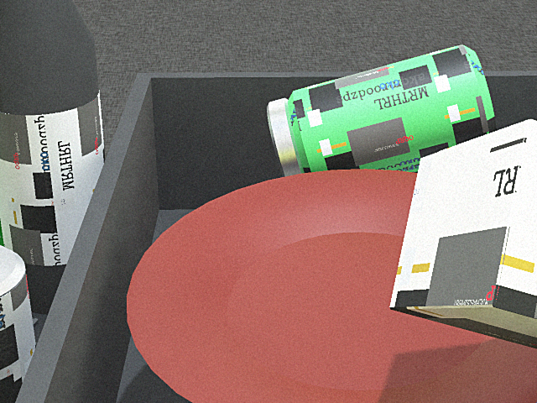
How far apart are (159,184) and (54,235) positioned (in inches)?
6.62

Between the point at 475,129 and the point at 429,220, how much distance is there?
23.2 cm

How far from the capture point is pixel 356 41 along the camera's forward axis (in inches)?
160.38

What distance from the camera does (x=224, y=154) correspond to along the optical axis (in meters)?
0.803

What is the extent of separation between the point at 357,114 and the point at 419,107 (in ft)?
0.133

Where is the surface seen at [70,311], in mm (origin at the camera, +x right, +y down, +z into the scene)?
(-96, 53, 471)

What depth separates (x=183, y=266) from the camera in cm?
55.8

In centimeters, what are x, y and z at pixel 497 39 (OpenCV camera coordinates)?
(95.7, -67.4, 408.1)

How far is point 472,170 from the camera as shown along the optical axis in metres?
0.396

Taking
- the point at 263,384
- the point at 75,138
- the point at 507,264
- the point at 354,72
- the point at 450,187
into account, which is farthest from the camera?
the point at 354,72

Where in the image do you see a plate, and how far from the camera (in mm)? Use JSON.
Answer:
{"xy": [306, 303], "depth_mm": 537}

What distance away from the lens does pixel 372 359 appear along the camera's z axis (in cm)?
49.3

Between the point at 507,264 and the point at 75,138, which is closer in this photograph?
the point at 507,264

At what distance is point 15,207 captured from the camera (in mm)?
655

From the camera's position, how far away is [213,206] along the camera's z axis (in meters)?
0.604

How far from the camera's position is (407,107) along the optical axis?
2.090 feet

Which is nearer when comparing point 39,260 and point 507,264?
point 507,264

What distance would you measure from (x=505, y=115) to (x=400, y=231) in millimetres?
240
